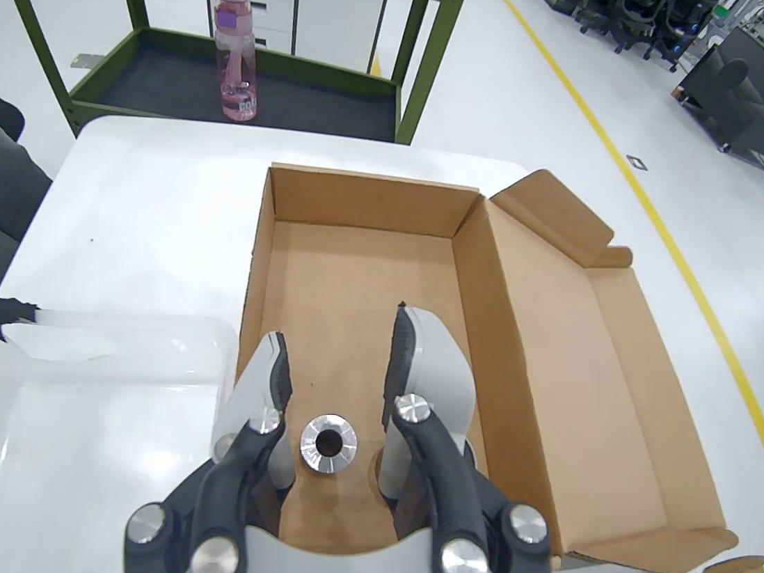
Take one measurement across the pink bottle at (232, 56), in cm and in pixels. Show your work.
Real span ≈ 7.4 cm
Edges: (217, 57), (254, 55)
Span in pixels = √((254 − 217)² + (57 − 55)²) = 37 px
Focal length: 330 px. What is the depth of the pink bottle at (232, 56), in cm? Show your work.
Distance = focal length × real span ÷ span in pixels = 330 × 7.4 ÷ 37 = 66.0 cm
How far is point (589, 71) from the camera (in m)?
2.27
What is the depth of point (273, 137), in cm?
42.7
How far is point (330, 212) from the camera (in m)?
0.35
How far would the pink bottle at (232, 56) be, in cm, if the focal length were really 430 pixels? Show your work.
Distance = focal length × real span ÷ span in pixels = 430 × 7.4 ÷ 37 = 86.0 cm
